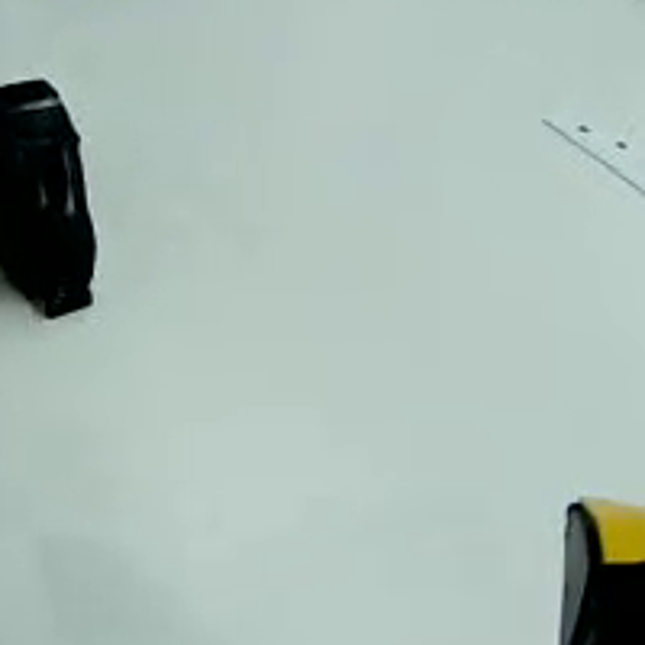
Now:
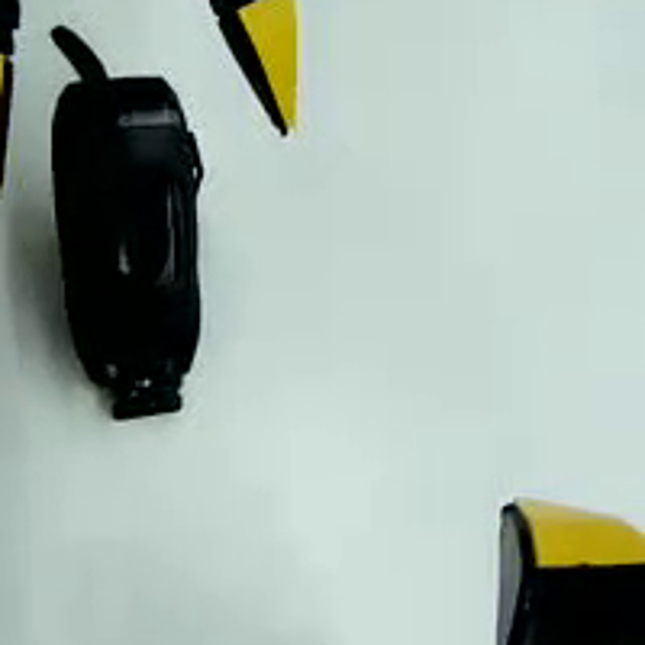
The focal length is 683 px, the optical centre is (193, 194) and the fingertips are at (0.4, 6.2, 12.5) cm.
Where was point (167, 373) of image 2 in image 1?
[77, 279]
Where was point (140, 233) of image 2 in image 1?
[49, 178]
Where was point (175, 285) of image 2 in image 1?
[75, 214]
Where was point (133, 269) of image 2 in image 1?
[49, 202]
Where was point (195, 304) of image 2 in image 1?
[90, 229]
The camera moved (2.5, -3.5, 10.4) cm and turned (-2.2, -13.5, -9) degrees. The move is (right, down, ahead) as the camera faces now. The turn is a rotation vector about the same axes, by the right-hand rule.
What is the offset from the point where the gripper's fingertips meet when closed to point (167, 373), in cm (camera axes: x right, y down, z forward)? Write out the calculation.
Match in image 1: (77, 279)
Lens distortion: small
With the camera's turn undone = (77, 279) rotated by (2.2, 13.5, 9) degrees = (229, 245)
Parallax in y = 245 - 373 = -128 px
Pixels from centre = 245 - 194 = 51 px
Depth = (focal length * move down - pixels from centre * move ahead) / parallax = (683 * (-3.5) - 51 * 10.4) / (-128) = (-2390.5 - 530.4) / (-128) = -2920.9 / (-128) = 22.8 cm
Right of the camera = (x - centre x) * depth / focal length = (167 - 193) * 22.8 / 683 = -0.9 cm
Down from the camera = (y - centre y) * depth / focal length = (373 - 194) * 22.8 / 683 = 6.0 cm
Offset = (right, down, depth) - fingertips = (-0.9, 6.0, 22.8) - (0.4, 6.2, 12.5) = (-1.3, -0.2, 10.3) cm
Between the fingers? no
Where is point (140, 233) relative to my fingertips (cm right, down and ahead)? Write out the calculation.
Match in image 1: (49, 178)
Lens distortion: small
With the camera's turn undone = (49, 178) rotated by (2.2, 13.5, 9) degrees = (217, 143)
Parallax in y = 143 - 233 = -90 px
Pixels from centre = 143 - 194 = -51 px
Depth = (focal length * move down - pixels from centre * move ahead) / parallax = (683 * (-3.5) - (-51) * 10.4) / (-90) = (-2390.5 - (-530.4)) / (-90) = -1860.1 / (-90) = 20.7 cm
Right of the camera = (x - centre x) * depth / focal length = (140 - 193) * 20.7 / 683 = -1.6 cm
Down from the camera = (y - centre y) * depth / focal length = (233 - 194) * 20.7 / 683 = 1.2 cm
Offset = (right, down, depth) - fingertips = (-1.6, 1.2, 20.7) - (0.4, 6.2, 12.5) = (-2.0, -5.0, 8.2) cm
Between the fingers? no
